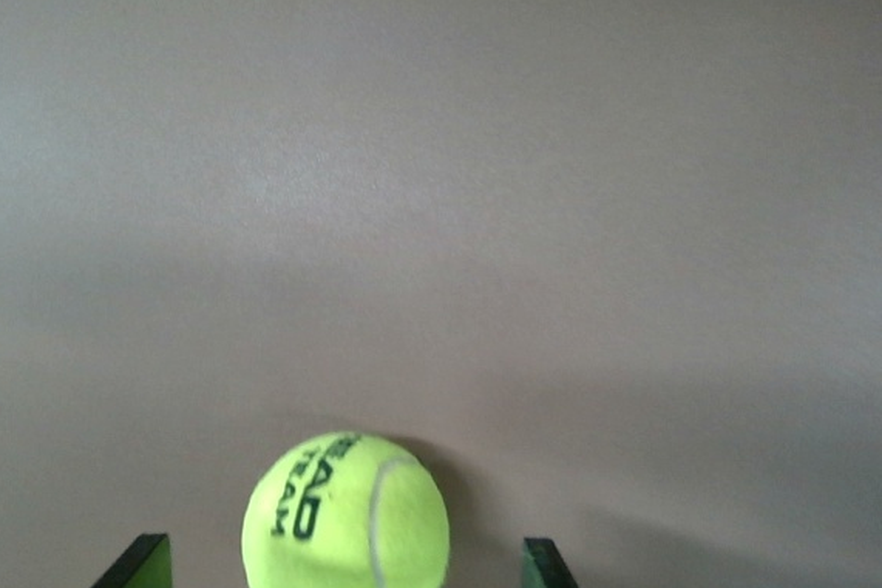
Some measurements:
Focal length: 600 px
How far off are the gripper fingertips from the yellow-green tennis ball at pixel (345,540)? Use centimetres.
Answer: 1.0 cm.
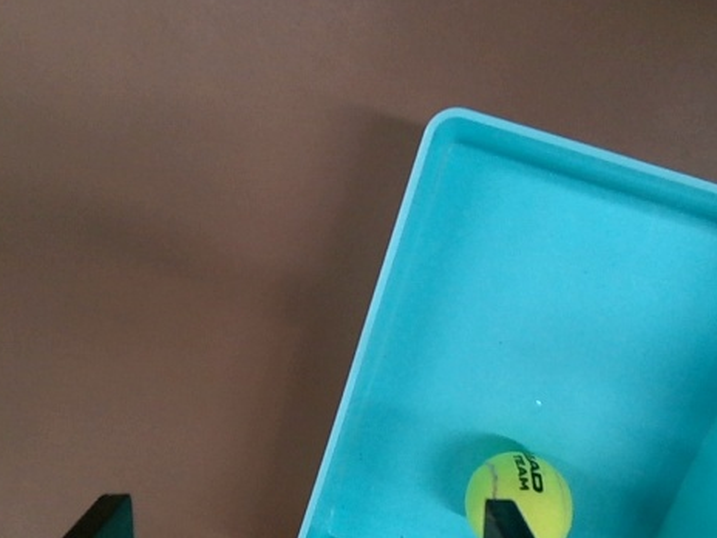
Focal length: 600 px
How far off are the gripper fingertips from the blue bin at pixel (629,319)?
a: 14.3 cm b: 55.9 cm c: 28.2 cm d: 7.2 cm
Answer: c
